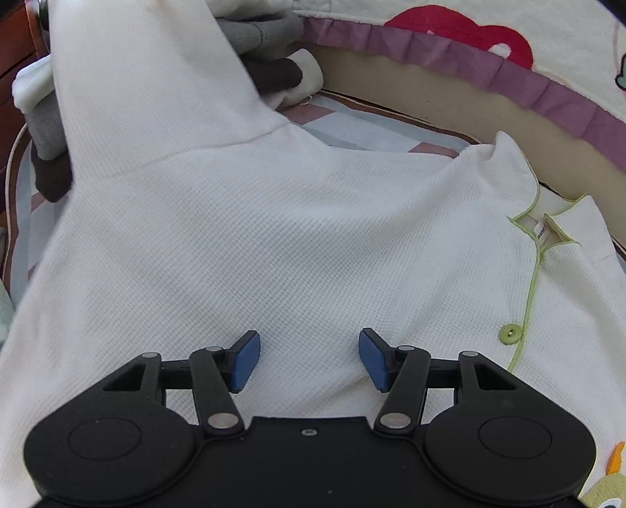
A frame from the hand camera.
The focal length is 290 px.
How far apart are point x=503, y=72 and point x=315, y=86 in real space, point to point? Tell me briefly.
Straight line: 271 millimeters.

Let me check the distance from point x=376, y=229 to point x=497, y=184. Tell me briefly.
About 151 millimeters, straight-line.

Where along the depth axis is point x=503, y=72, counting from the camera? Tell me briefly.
The depth is 208 millimeters.

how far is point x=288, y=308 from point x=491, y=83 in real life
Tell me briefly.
About 332 millimeters apart.

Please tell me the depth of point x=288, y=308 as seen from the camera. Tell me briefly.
155 millimeters from the camera.

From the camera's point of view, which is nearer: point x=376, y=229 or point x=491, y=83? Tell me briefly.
Looks like point x=376, y=229.

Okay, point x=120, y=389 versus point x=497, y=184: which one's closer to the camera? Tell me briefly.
I'd say point x=120, y=389.

